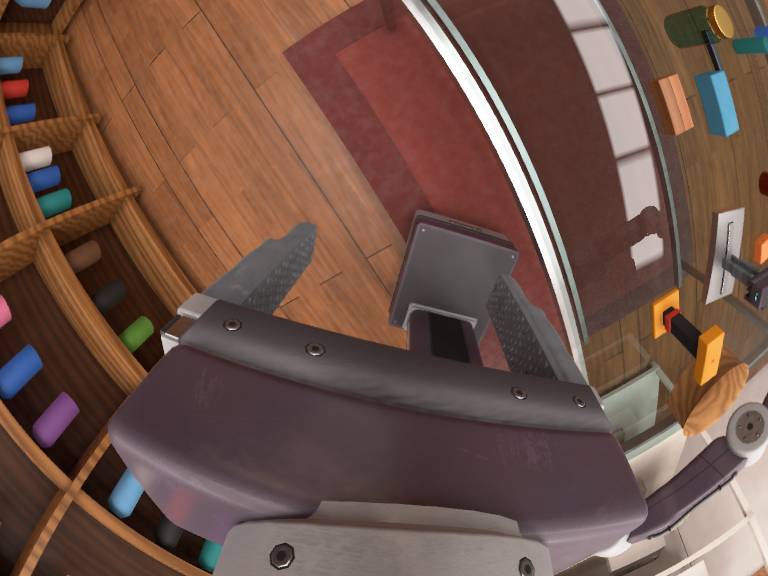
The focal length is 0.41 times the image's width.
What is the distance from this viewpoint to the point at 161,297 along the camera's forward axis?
1.43 meters

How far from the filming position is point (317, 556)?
27 millimetres

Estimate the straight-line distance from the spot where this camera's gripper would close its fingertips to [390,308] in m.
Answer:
1.12

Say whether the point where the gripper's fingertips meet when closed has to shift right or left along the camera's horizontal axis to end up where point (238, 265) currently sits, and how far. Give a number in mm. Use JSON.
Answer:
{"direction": "left", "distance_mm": 69}

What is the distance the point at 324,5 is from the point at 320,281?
4.049 ft

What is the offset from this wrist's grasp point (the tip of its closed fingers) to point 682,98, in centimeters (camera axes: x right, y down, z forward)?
(49.4, -30.9, 10.7)

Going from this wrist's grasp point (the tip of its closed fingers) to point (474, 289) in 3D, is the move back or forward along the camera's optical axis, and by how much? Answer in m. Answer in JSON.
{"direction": "forward", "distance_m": 0.955}

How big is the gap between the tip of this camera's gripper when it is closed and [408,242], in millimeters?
1009

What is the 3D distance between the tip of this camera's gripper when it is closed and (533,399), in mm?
125

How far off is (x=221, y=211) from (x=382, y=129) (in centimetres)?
82.6

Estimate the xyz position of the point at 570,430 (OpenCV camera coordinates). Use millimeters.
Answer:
(45, 34, 62)

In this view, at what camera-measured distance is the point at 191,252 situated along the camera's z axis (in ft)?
4.70

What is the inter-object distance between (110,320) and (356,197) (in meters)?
1.31

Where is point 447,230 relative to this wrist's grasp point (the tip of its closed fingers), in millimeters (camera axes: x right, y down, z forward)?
(204, -183, 866)

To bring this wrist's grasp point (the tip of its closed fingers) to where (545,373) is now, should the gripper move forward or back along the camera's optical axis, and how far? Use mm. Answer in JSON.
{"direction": "back", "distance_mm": 79}

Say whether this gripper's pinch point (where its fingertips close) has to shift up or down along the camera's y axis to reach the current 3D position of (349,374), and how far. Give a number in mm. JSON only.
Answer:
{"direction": "down", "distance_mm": 31}

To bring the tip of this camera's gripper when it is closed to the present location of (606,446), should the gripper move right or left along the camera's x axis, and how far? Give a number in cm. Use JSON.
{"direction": "right", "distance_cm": 4.1}

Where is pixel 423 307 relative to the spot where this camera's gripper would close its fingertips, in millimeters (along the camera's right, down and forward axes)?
(136, 86, 998)

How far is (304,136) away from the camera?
1.16 m

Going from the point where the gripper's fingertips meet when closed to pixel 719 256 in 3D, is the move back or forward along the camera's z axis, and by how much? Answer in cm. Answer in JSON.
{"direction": "forward", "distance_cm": 22.5}
